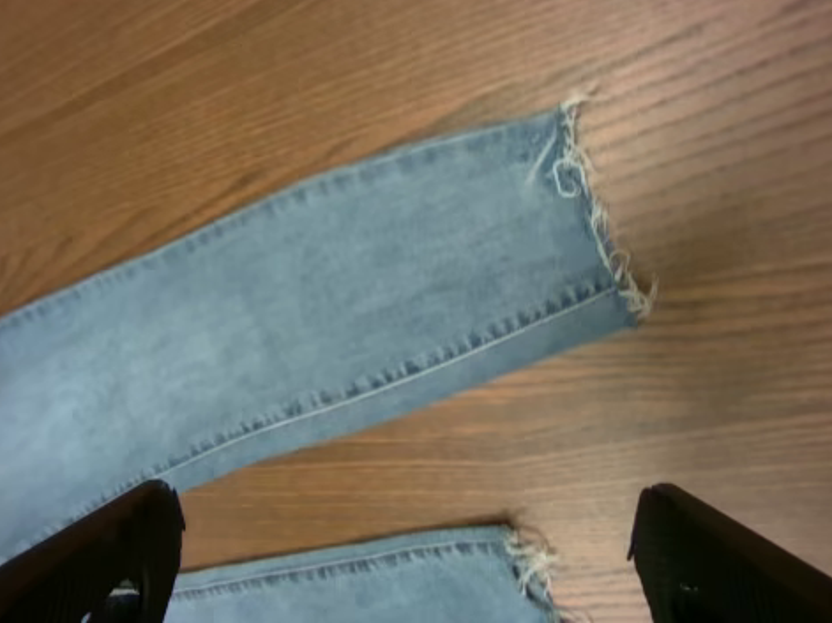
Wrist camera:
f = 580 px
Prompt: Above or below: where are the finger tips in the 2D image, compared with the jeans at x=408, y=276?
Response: below

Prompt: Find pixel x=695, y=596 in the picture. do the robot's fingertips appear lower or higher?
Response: higher

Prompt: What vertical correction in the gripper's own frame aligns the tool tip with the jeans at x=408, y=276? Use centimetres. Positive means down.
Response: 5.9

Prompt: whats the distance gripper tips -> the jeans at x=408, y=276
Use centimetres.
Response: 25.8

